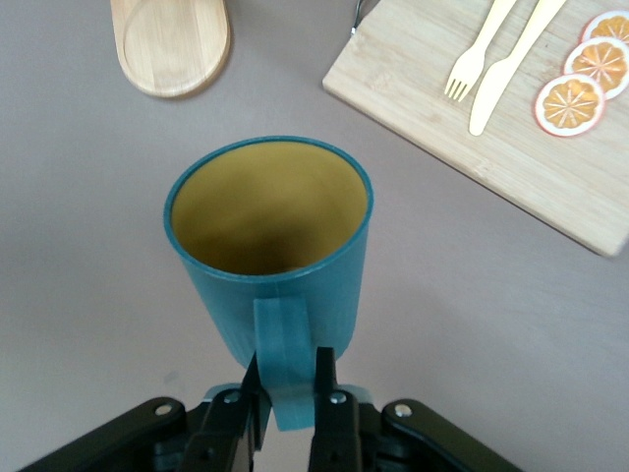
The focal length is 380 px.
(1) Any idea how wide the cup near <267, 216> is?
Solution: 0.07 meters
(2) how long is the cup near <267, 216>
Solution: 0.11 meters
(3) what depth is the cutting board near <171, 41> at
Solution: 0.43 meters
